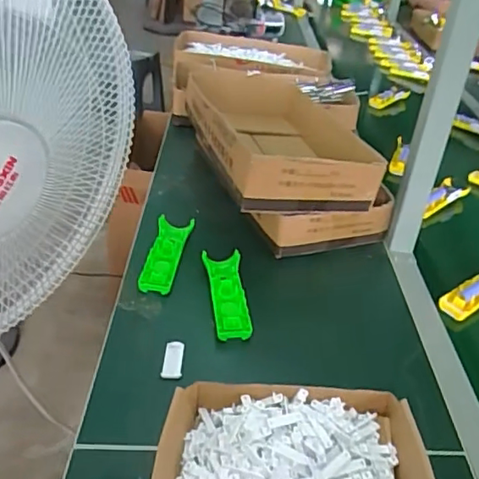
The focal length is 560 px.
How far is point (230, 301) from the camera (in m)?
0.744
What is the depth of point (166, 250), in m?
0.798
